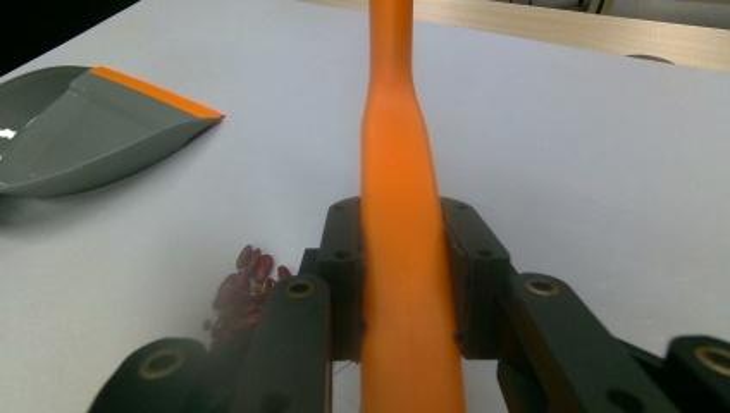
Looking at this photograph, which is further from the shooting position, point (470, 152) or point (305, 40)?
point (305, 40)

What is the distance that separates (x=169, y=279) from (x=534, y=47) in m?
0.308

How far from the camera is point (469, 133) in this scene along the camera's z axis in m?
0.246

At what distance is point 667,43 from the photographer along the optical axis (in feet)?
1.030

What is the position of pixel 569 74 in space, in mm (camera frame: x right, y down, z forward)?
(148, -95, 270)

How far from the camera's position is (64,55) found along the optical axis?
396 millimetres

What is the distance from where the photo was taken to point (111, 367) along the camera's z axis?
17.6 centimetres

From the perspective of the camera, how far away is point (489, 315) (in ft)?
0.245

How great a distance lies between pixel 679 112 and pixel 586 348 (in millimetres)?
258

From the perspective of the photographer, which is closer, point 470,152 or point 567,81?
point 470,152

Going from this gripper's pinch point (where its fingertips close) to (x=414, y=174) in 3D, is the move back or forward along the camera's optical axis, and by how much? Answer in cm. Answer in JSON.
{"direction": "back", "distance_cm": 2.1}

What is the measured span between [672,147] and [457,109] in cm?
12.8

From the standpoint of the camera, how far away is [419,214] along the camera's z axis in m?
0.088

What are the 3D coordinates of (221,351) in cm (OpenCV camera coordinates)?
(-2.4, 2.5, 6.2)

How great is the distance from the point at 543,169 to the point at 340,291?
185 millimetres

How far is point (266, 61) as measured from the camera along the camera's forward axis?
13.14 inches

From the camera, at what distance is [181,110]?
11.47 inches

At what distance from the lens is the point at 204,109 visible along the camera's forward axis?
11.59 inches

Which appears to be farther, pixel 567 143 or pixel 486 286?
pixel 567 143

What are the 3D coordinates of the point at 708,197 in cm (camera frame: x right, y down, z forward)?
(18.0, -0.4, 19.5)

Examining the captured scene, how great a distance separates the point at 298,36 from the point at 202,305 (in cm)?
26.8

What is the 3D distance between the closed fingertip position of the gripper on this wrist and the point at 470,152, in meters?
0.141

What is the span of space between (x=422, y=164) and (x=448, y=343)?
1.66 inches

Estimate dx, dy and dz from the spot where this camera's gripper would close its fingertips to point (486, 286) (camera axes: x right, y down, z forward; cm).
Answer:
(1.5, 0.9, -3.9)

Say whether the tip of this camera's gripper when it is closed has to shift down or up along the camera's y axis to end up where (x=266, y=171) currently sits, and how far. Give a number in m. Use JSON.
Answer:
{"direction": "up", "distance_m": 0.029}

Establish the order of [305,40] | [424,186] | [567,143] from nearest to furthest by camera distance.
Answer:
[424,186], [567,143], [305,40]

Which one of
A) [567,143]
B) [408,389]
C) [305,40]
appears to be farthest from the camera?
[305,40]
